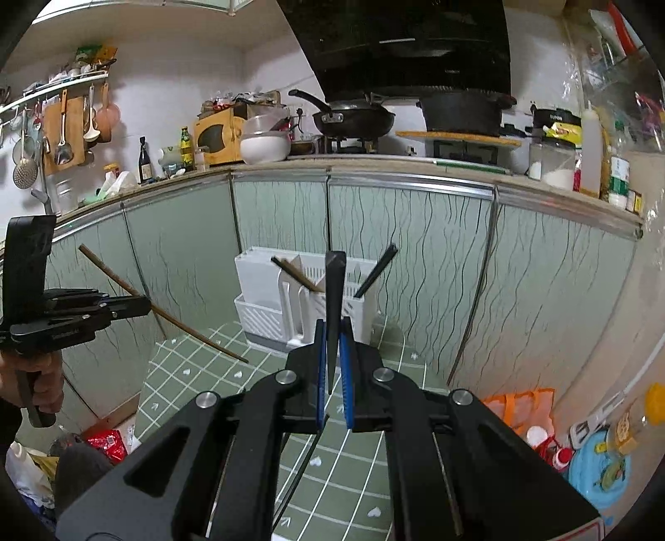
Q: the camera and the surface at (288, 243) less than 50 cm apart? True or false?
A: False
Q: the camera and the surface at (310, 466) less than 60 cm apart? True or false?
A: True
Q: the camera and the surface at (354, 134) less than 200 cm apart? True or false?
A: True
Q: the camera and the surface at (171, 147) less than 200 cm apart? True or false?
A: True
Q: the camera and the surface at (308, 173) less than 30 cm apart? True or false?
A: False
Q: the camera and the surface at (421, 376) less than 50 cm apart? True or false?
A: True
